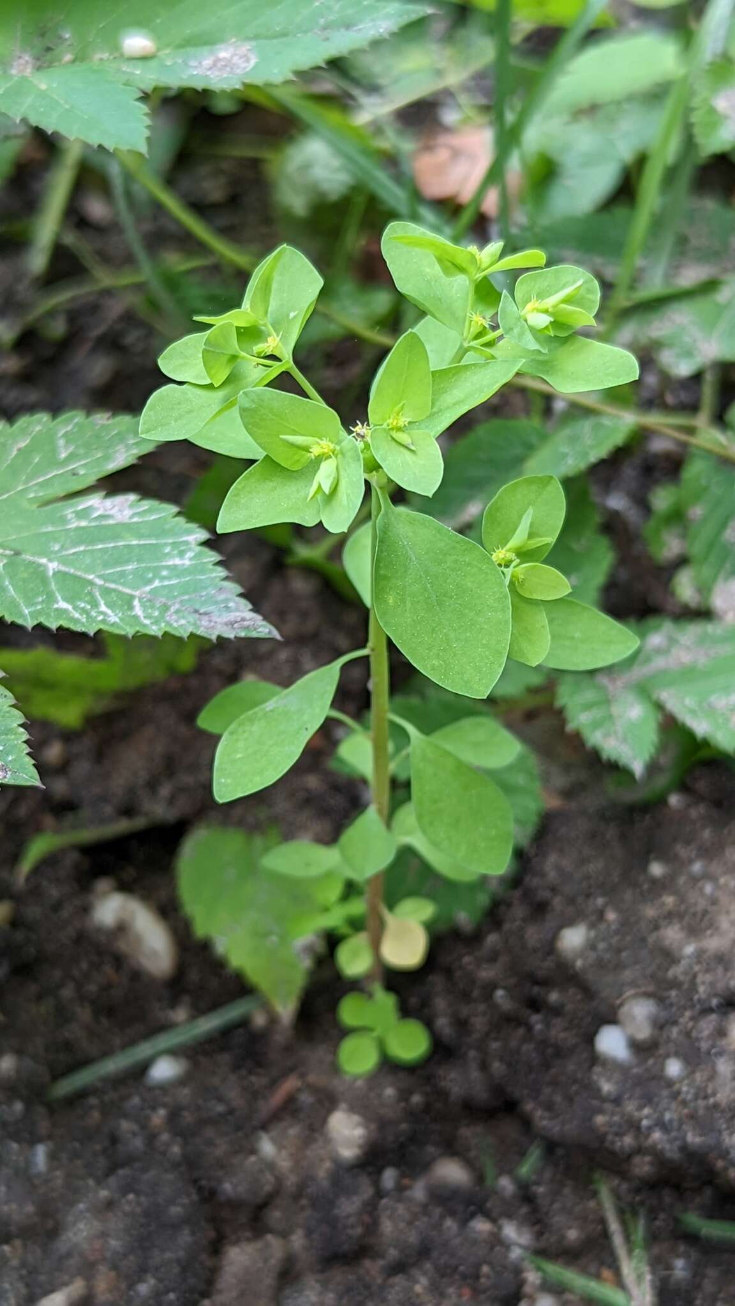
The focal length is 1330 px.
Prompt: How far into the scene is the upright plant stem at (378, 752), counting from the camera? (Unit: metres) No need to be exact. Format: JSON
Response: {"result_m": 0.18}

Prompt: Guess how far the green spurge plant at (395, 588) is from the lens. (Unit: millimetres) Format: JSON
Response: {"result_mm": 150}

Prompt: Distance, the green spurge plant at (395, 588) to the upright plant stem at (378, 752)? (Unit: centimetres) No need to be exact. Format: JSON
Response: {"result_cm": 4}

